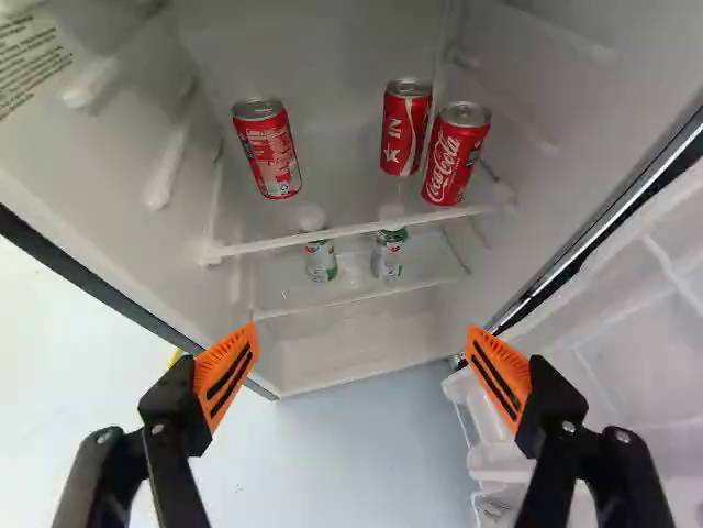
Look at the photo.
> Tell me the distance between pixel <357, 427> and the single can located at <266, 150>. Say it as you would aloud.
Five hundred twenty-two millimetres
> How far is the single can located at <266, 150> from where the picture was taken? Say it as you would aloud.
Two hundred eighty-six millimetres
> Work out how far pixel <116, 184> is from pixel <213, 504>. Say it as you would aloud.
Five hundred sixty millimetres
